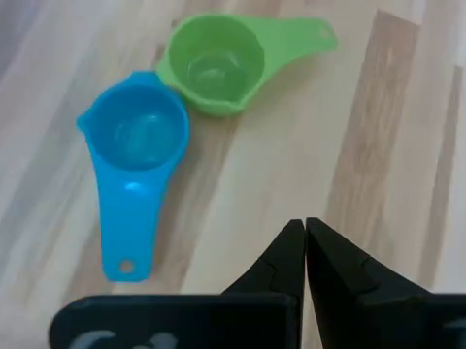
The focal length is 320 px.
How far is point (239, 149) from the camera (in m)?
0.25
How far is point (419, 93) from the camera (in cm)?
28.9
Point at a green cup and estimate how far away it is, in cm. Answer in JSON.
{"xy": [227, 51], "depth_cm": 25.0}
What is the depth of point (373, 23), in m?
0.29
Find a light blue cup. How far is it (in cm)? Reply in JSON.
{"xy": [134, 124], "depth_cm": 22.0}
